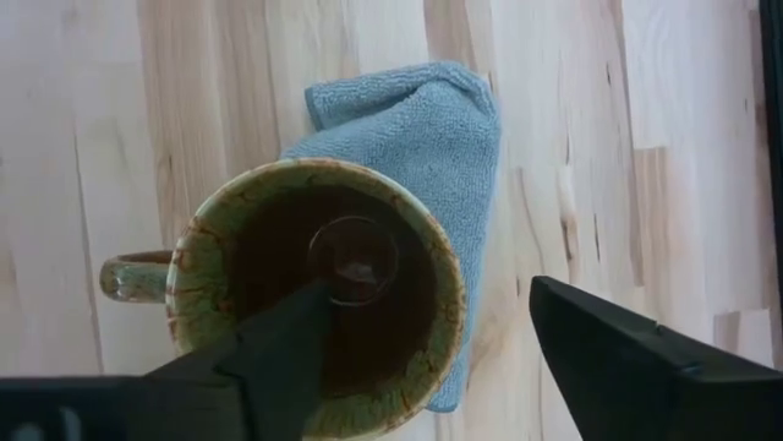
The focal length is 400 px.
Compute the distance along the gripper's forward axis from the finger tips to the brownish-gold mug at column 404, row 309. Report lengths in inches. 3.1 inches
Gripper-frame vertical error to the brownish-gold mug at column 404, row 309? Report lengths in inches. 2.2 inches down
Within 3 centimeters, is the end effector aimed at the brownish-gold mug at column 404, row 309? no
